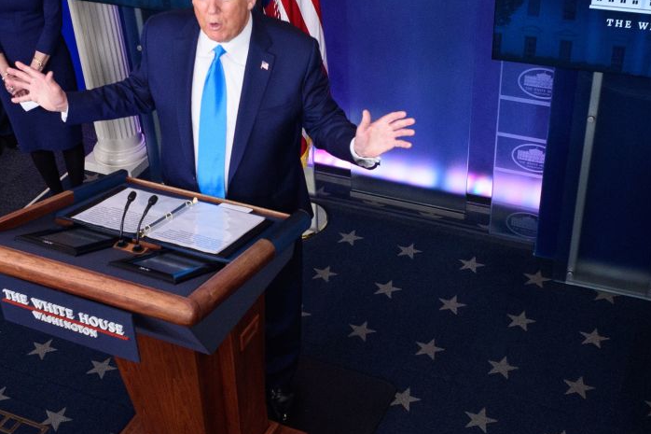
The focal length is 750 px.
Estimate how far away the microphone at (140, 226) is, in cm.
210.2
